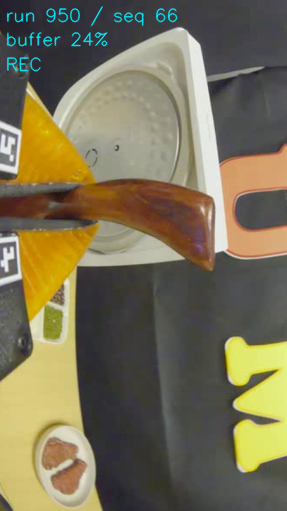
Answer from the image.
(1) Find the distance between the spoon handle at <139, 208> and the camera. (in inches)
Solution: 4.2 inches.
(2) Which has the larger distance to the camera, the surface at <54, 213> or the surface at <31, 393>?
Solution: The surface at <31, 393>.
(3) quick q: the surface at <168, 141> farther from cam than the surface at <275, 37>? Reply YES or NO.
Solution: NO.
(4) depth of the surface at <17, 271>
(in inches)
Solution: 3.1 inches.
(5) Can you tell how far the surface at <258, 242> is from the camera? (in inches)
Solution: 22.7 inches.
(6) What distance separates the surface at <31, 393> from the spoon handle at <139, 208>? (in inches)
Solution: 20.2 inches.
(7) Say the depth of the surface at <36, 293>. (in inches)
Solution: 3.9 inches.
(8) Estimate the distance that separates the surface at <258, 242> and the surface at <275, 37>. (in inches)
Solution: 23.5 inches.
